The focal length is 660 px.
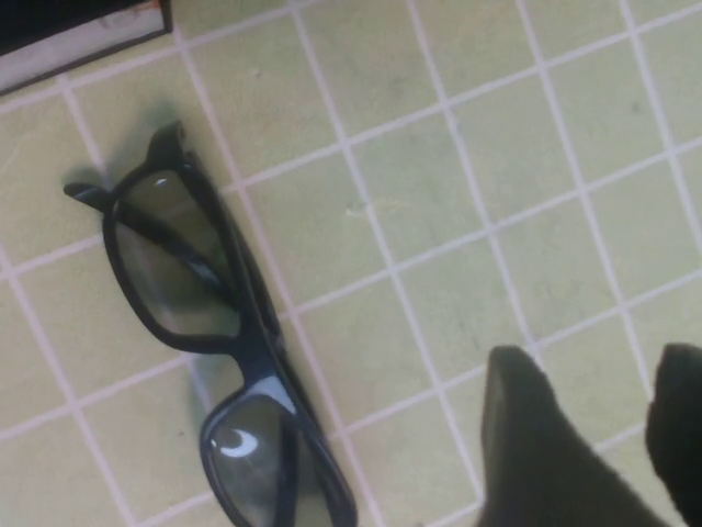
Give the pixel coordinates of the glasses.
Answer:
[210, 331]

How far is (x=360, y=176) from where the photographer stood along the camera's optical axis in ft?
0.813

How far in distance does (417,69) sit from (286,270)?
89 millimetres

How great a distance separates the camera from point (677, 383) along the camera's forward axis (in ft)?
0.370

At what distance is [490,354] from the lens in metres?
0.263

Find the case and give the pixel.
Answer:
[66,26]

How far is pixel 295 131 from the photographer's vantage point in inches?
9.51

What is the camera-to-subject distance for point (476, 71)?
254 mm

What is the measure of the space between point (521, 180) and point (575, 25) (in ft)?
0.209

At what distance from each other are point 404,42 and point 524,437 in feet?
0.642

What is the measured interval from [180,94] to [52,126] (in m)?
0.043

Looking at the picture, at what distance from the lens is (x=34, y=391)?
230mm

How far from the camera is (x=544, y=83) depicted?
26.1cm

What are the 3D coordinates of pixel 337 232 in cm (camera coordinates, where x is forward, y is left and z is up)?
(24.7, 0.4, 1.7)

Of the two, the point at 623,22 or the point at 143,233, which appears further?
the point at 623,22

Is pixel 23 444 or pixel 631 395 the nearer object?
pixel 23 444

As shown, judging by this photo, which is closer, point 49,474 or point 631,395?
point 49,474

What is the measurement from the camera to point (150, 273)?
227 millimetres

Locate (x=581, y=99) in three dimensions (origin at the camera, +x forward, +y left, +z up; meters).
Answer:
(0.264, -0.092, 0.070)
